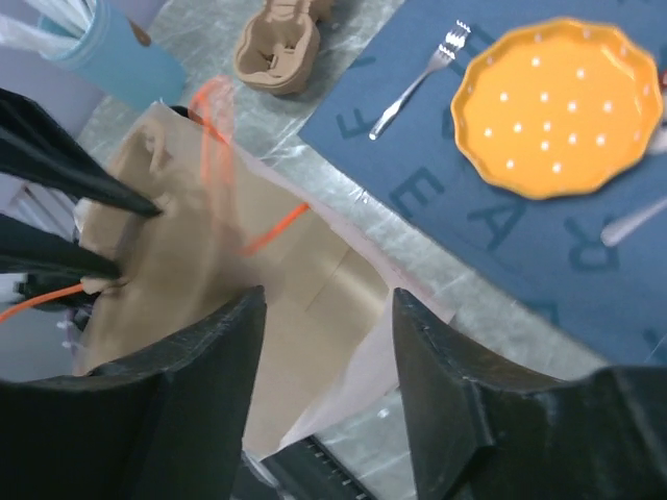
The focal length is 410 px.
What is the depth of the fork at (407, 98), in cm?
48.6
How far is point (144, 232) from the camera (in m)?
0.20
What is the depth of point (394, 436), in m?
0.44
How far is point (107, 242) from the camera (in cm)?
20.5
